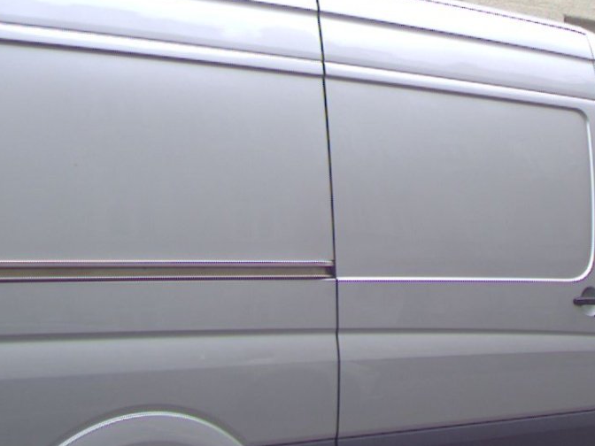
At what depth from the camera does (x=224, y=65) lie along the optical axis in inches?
129

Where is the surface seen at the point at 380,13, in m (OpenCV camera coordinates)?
(0.35, -0.84, 3.64)

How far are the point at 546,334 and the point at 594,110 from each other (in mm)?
1102

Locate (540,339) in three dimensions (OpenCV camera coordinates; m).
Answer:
(1.07, 0.49, 3.77)

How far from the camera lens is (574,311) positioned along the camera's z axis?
3844mm

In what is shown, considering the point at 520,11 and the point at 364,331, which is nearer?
the point at 364,331

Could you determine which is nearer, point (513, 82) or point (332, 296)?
point (332, 296)

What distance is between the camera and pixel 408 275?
3.44m

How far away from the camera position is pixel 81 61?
3.03 metres

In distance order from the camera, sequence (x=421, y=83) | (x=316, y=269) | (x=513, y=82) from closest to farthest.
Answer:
(x=316, y=269) < (x=421, y=83) < (x=513, y=82)

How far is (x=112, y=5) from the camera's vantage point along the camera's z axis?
312cm

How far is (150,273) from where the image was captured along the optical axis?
3.05m

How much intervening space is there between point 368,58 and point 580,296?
4.56 ft

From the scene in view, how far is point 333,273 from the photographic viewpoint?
3.30 meters

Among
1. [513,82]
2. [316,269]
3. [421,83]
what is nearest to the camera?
[316,269]

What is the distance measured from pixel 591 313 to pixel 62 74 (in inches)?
96.9

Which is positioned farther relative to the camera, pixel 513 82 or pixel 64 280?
pixel 513 82

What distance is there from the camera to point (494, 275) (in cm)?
364

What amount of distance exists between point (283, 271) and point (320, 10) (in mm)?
1037

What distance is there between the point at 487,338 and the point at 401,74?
1.11m

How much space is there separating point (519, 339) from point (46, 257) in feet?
6.50

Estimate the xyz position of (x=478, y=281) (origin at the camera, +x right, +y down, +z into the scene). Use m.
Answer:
(0.76, 0.24, 3.59)

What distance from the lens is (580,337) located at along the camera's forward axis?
380 centimetres
